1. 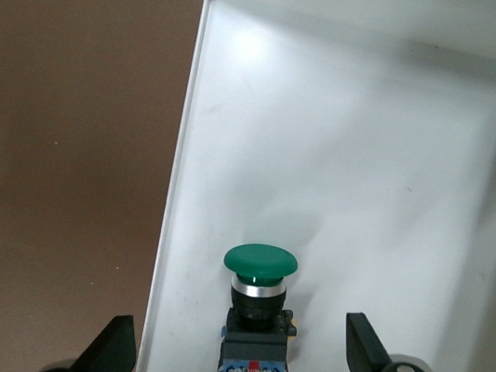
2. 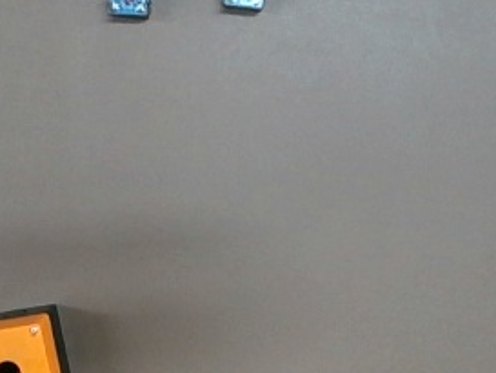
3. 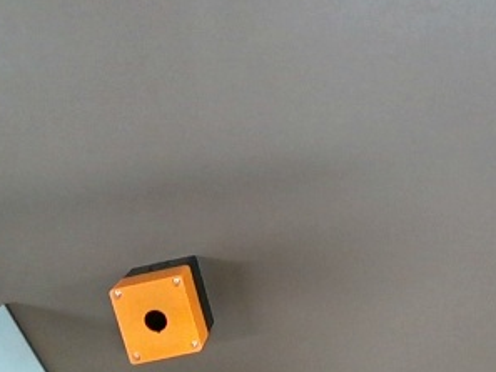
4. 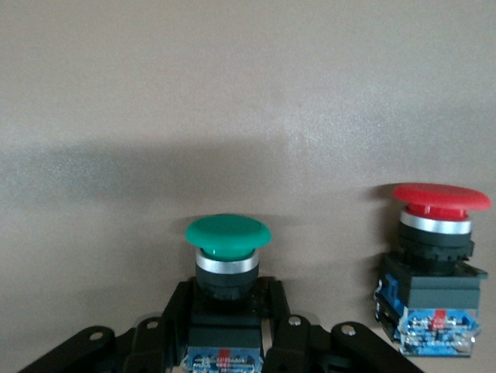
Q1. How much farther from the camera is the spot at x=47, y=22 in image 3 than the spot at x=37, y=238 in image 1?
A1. 0.357 m

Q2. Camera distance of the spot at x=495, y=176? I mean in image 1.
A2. roughly 0.199 m

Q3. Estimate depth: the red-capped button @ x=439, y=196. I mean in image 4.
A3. roughly 0.124 m

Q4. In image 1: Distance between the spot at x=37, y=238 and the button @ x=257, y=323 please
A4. roughly 0.204 m

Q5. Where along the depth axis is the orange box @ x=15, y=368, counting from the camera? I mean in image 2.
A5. roughly 0.601 m

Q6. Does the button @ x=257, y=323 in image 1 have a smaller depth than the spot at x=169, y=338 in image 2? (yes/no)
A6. yes

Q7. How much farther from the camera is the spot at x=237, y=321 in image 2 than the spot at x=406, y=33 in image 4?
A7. 0.515 m

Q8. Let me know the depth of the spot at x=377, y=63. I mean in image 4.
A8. roughly 0.147 m

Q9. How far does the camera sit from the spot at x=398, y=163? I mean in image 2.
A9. roughly 0.649 m

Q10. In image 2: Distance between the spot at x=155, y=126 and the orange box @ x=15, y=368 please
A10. roughly 0.245 m

